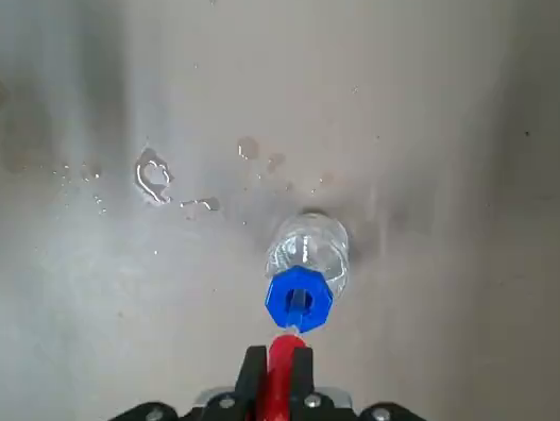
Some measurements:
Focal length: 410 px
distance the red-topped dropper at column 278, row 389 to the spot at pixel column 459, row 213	21.2 cm
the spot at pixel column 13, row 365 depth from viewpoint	38.9 cm
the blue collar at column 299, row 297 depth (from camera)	21.9 cm
